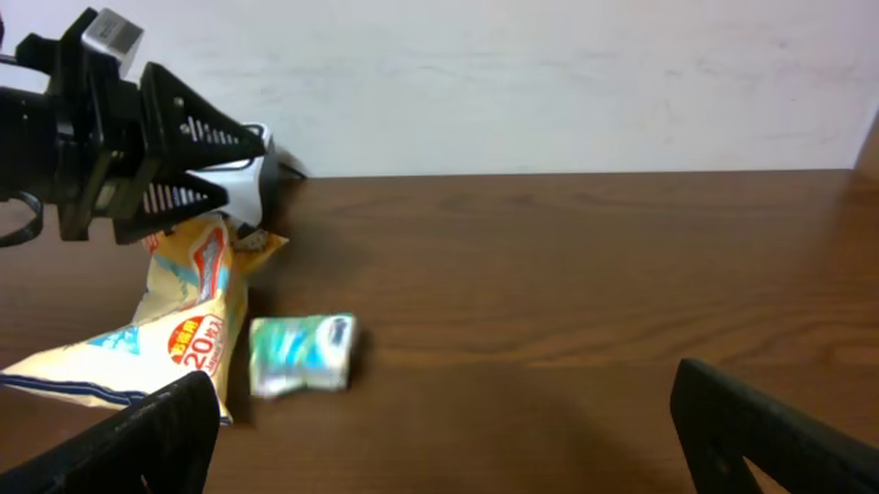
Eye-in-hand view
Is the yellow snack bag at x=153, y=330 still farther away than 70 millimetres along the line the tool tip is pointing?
Yes.
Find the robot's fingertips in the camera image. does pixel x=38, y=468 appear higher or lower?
Lower.
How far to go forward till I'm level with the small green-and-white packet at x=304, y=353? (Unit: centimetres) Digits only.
16.7
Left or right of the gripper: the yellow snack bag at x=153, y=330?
left
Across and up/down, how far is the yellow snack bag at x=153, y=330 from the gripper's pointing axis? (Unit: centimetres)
17.7 left / 9.1 down
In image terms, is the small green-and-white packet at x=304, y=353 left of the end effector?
Yes.
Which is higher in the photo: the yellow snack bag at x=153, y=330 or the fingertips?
The yellow snack bag at x=153, y=330.
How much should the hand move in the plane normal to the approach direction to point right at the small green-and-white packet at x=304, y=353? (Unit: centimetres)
8.9 left / 11.8 down
